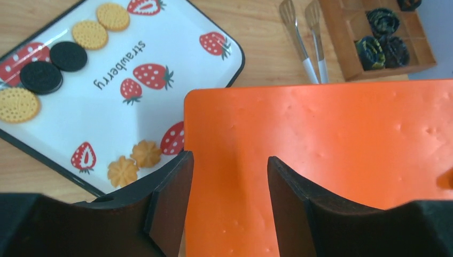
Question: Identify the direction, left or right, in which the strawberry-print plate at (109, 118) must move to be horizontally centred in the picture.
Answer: Right.

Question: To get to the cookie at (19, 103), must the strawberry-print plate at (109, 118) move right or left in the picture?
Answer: Left.

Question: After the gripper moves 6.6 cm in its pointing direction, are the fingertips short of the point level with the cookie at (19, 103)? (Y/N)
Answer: Y.

